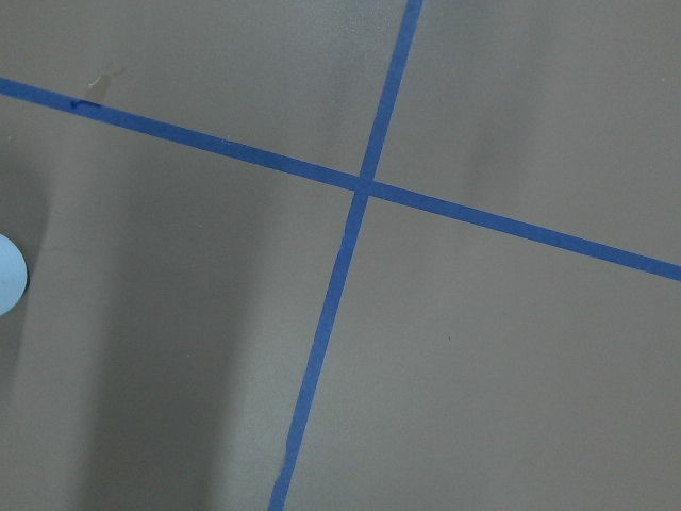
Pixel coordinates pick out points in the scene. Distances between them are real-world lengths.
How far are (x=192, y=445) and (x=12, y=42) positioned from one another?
0.287 metres

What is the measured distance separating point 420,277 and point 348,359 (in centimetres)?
7.5

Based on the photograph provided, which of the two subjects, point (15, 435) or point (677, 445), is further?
point (677, 445)

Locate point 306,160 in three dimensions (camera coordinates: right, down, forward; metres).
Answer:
(-0.022, -0.062, 0.328)

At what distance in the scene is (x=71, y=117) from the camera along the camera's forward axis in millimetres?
316

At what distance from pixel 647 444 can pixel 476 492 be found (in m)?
0.130

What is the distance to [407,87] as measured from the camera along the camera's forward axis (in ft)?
1.081

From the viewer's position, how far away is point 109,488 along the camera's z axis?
0.330 m

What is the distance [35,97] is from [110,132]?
51mm

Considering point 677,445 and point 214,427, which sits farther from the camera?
point 677,445

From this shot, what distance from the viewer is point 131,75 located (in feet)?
1.041

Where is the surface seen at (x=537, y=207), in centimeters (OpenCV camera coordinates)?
(13.6, -3.2, 34.0)

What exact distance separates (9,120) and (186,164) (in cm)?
11.5

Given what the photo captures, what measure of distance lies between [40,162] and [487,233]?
0.982ft

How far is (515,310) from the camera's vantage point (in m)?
0.343

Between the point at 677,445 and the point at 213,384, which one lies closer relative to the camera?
the point at 213,384

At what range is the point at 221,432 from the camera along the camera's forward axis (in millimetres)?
333

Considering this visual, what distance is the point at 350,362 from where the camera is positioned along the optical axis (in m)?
0.337

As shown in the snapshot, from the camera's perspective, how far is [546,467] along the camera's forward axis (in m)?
0.350

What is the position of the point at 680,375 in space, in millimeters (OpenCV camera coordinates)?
(246, 88, 353)

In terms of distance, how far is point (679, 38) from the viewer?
34.0 centimetres
